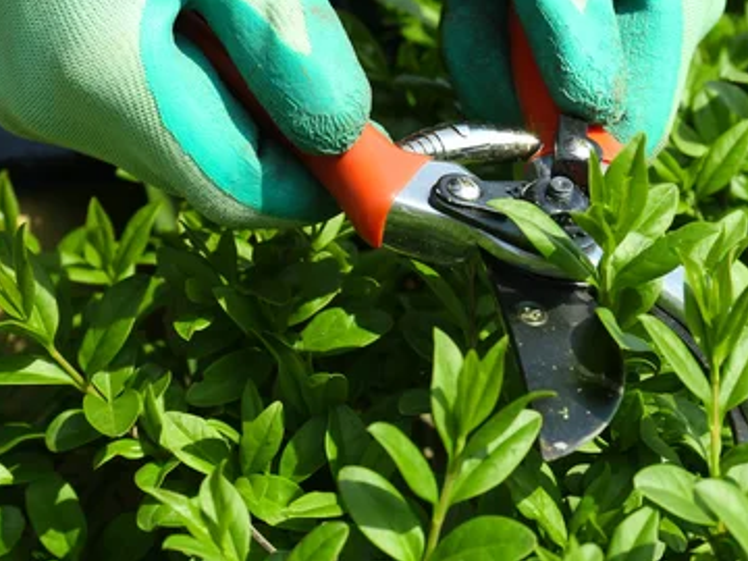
Straight-line distance, the orange handle grip at (337, 171) to the metal blade of shears at (562, 356): 8.3 centimeters.
The green leaf at (15, 372) appears at a camera distance of 58.0 centimeters.
Taking depth into account, the plant stem at (437, 520) and the green leaf at (15, 372) are 14.7 centimeters apart.
In the real scene, the pruning shears at (470, 227) and pixel (584, 52) are separated by 6.3 centimeters, point to point.
Going straight from pixel (5, 63) to pixel (59, 185) covers 18.6 centimeters.
Pixel (5, 63) lies at roughly 58.8 centimeters from the camera.
From the viewpoint of this photo, the plant stem at (437, 520) is 49.9 centimeters away.
The camera depth at the orange handle grip at (337, 171) is 58.3 centimeters.
